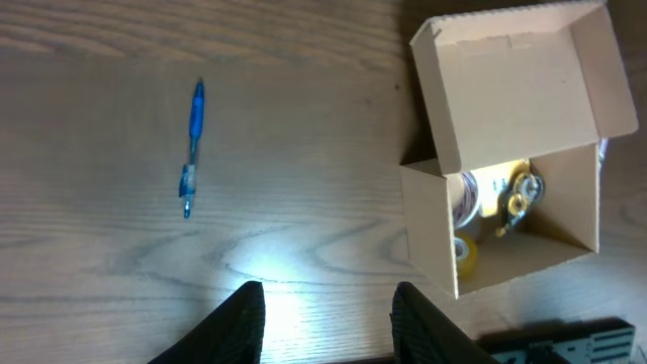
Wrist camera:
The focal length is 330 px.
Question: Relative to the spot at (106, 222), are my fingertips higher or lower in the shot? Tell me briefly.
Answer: In the shot, the fingertips appear lower than the spot at (106, 222).

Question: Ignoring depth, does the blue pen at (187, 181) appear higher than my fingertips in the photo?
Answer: Yes.

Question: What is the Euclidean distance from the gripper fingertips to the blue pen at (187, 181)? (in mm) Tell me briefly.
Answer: Something like 292 millimetres.

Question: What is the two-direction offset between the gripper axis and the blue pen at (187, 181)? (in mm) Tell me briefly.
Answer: Move 146 millimetres left and 79 millimetres down.

